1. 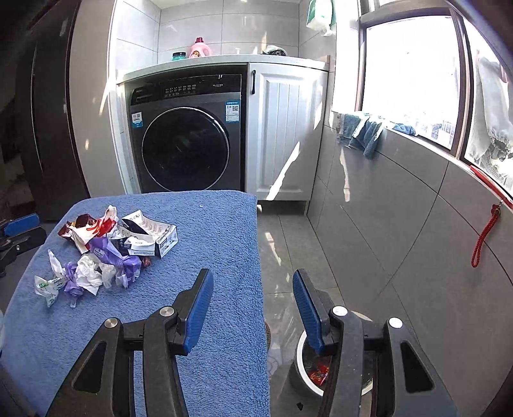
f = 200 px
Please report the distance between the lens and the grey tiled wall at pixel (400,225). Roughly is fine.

About 43 cm

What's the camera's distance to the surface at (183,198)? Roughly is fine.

About 47 cm

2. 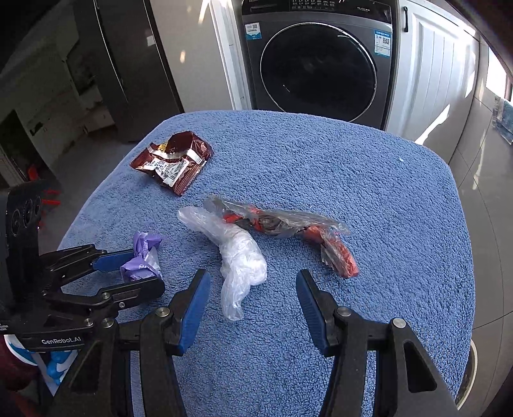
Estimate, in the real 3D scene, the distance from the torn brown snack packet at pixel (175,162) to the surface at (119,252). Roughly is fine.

About 15 cm

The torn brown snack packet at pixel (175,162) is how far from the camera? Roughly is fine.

About 26 cm

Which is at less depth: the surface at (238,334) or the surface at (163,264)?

The surface at (238,334)

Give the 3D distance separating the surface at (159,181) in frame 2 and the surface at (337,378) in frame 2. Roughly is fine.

About 27 cm

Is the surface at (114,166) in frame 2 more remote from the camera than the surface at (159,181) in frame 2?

Yes

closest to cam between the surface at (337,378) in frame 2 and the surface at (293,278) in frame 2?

The surface at (337,378) in frame 2

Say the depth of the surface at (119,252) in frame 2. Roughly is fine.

About 16 cm

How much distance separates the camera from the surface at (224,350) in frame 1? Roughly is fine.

About 20 cm

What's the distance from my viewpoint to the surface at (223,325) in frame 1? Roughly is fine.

About 23 cm

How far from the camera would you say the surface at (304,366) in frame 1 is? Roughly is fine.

About 48 cm

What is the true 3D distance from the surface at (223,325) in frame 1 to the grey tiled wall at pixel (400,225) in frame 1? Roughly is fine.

About 51 cm

